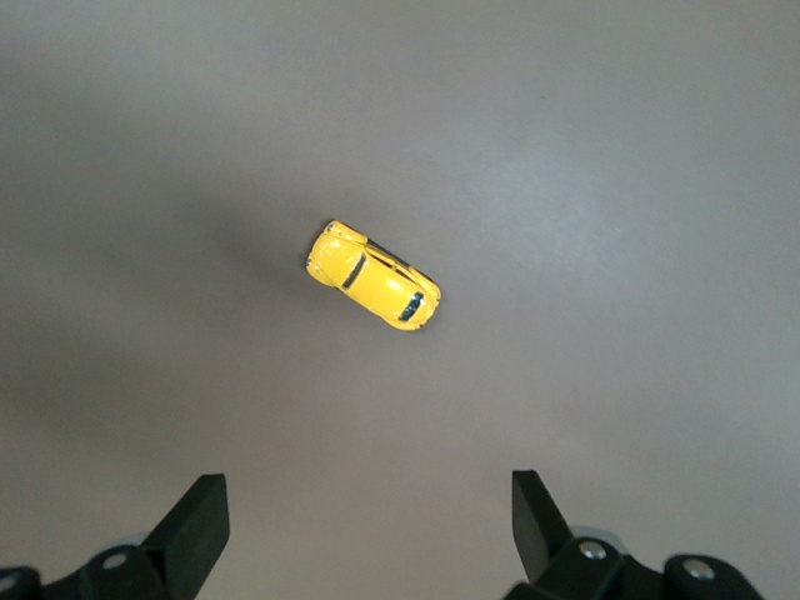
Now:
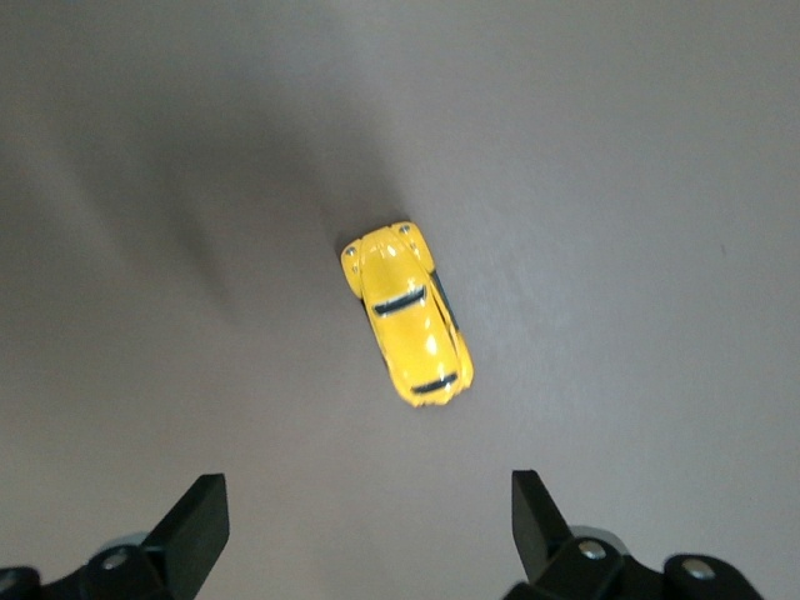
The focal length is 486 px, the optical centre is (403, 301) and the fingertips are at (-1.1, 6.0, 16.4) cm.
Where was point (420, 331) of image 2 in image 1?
[378, 280]
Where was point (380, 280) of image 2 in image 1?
[336, 268]
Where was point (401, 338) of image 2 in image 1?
[370, 291]
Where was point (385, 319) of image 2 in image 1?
[352, 287]
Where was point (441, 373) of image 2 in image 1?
[411, 296]
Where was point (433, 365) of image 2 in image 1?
[404, 295]
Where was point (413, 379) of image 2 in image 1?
[397, 312]
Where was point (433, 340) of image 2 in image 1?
[391, 281]
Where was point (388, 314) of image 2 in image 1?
[352, 284]
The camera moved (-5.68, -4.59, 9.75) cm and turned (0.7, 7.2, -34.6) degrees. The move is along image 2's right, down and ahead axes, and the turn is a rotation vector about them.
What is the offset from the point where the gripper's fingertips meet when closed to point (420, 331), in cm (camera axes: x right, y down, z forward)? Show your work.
Match in image 1: (378, 280)
Lens distortion: small
Corrected for the turn = (378, 280) rotated by (-0.7, -7.2, 34.6) degrees = (335, 257)
Shift in x = 335 - 420 = -85 px
Pixels from centre = 335 - 403 = -68 px
Depth = (focal length * move right - pixels from centre * move ahead) / shift = (486 * (-5.68) - (-68) * 9.75) / (-85) = (-2760.48 - (-663)) / (-85) = -2097.48 / (-85) = 24.7 cm
Right of the camera = (x - centre x) * depth / focal length = (420 - 403) * 24.7 / 486 = 0.9 cm
Down from the camera = (y - centre y) * depth / focal length = (331 - 301) * 24.7 / 486 = 1.5 cm
Offset = (right, down, depth) - fingertips = (0.9, 1.5, 24.7) - (-1.1, 6.0, 16.4) = (2.0, -4.5, 8.3) cm
If I closed now, would that point be between the fingertips? no
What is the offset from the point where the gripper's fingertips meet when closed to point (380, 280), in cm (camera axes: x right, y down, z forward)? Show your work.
Match in image 1: (336, 268)
Lens distortion: small
Corrected for the turn = (336, 268) rotated by (-0.7, -7.2, 34.6) degrees = (306, 222)
Shift in x = 306 - 380 = -74 px
Pixels from centre = 306 - 403 = -97 px
Depth = (focal length * move right - pixels from centre * move ahead) / shift = (486 * (-5.68) - (-97) * 9.75) / (-74) = (-2760.48 - (-945.75)) / (-74) = -1814.73 / (-74) = 24.5 cm
Right of the camera = (x - centre x) * depth / focal length = (380 - 403) * 24.5 / 486 = -1.2 cm
Down from the camera = (y - centre y) * depth / focal length = (280 - 301) * 24.5 / 486 = -1.1 cm
Offset = (right, down, depth) - fingertips = (-1.2, -1.1, 24.5) - (-1.1, 6.0, 16.4) = (-0.1, -7.1, 8.1) cm
If I closed now, would that point be between the fingertips? no
